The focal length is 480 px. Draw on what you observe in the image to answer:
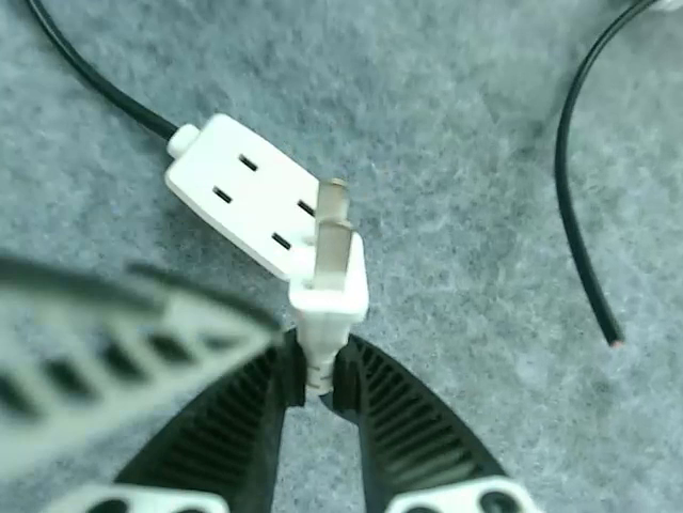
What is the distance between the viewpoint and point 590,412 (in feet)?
0.538

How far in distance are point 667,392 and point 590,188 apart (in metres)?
0.075

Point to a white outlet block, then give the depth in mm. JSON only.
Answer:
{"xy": [240, 192], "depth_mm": 138}

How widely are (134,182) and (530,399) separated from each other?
14.8 cm

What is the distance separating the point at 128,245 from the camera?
0.154 meters

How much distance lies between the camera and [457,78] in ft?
0.524

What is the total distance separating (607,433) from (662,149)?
99 millimetres

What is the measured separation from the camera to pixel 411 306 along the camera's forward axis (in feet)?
0.526

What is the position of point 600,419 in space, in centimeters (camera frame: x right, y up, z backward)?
(8.4, -5.5, -16.4)

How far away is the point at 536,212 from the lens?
0.532 ft

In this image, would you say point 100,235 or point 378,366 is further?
point 100,235

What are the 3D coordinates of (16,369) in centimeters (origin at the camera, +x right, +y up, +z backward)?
(-10.6, -3.5, -15.1)

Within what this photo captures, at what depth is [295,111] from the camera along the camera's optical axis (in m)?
0.156

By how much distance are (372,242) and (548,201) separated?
61 millimetres

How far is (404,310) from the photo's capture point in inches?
6.31

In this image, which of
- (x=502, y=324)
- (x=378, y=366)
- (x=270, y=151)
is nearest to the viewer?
(x=378, y=366)

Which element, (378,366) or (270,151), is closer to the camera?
(378,366)

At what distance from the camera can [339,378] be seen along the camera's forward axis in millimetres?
119

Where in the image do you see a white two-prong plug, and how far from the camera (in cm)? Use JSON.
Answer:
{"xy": [329, 280], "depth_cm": 10.3}
